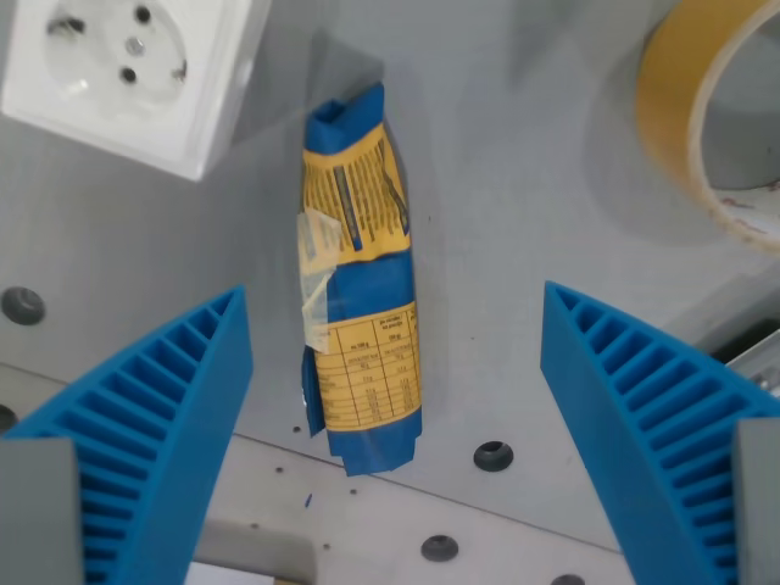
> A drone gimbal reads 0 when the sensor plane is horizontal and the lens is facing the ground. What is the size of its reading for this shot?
~26°.
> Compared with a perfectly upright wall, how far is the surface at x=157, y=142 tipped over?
~85°.
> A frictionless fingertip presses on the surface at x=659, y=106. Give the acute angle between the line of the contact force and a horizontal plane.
~1°.
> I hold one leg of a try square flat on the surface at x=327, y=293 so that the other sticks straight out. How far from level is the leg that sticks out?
~78°.
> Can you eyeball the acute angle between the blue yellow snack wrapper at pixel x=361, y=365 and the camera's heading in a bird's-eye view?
~0°.
